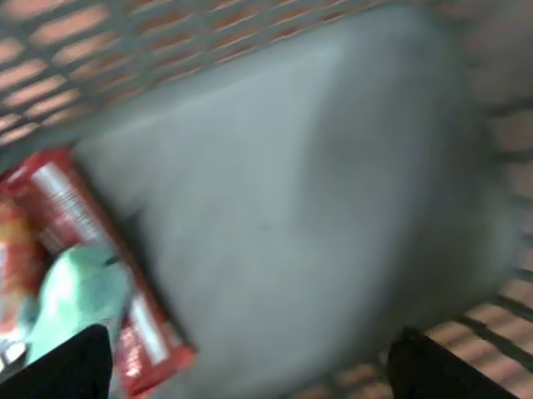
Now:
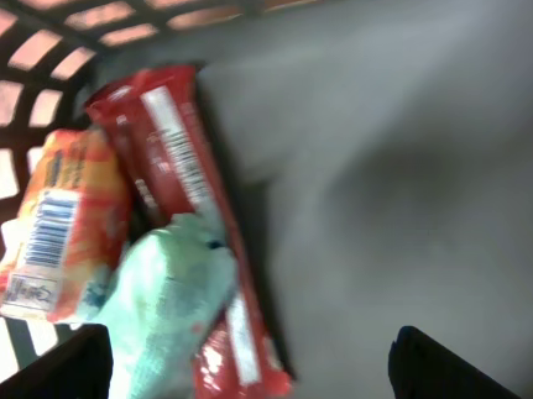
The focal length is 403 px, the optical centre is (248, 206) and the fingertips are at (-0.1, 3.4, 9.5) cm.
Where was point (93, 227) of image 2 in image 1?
[16, 267]
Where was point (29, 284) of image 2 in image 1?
out of view
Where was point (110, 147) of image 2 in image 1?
[18, 211]
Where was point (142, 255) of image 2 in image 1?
[58, 276]
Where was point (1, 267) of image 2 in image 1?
out of view
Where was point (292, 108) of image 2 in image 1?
[144, 159]
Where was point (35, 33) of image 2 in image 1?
out of view
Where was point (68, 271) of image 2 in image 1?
[5, 298]
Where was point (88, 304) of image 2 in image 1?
[24, 318]
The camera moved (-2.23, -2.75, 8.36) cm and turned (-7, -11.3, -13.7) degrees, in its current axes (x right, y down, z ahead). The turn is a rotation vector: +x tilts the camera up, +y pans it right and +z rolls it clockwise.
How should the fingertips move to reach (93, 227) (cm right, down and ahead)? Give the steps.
In image 1: (16, 267)
Lens distortion: small
Without the rotation = (16, 267) rotated by (7, 11.3, 13.7) degrees = (111, 172)
Shift in y = 172 − 227 = -55 px
Pixels from centre = 172 − 206 = -34 px
Depth = (focal length × move down − pixels from centre × move ahead) / shift = (403 × (-2.75) − (-34) × 8.36) / (-55) = (-1108.25 − (-284.24)) / (-55) = -824.01 / (-55) = 15.0 cm
Right of the camera = (x − centre x) × depth / focal length = (93 − 248) × 15.0 / 403 = -5.8 cm
Down from the camera = (y − centre y) × depth / focal length = (227 − 206) × 15.0 / 403 = 0.8 cm
Offset = (right, down, depth) − fingertips = (-5.8, 0.8, 15.0) − (-0.1, 3.4, 9.5) = (-5.7, -2.6, 5.5) cm
Would closing now pinch that exact spot? no
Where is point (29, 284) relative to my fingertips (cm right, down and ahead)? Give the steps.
In image 1: out of view, so can't triangulate
Depth by eye ≈ 14.6 cm
Right of the camera = (x − centre x) × depth / focal length = (29 − 248) × 14.6 / 403 = -7.9 cm
Down from the camera = (y − centre y) × depth / focal length = (284 − 206) × 14.6 / 403 = 2.8 cm
Offset = (right, down, depth) − fingertips = (-7.9, 2.8, 14.6) − (-0.1, 3.4, 9.5) = (-7.8, -0.6, 5.1) cm
Would closing now pinch that exact spot? no
